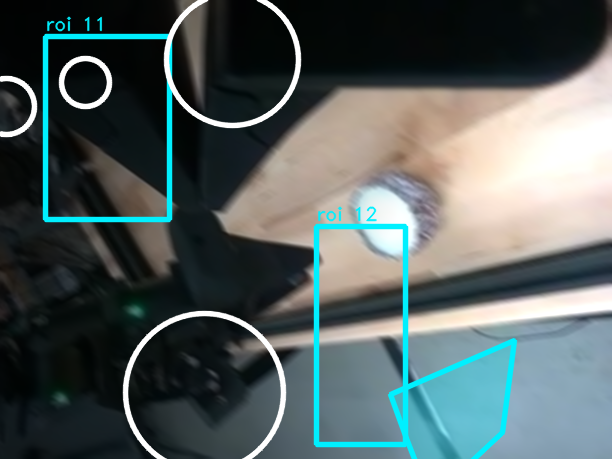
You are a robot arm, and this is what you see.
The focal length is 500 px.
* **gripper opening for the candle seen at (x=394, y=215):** 63mm.
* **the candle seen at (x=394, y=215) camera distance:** 355mm.
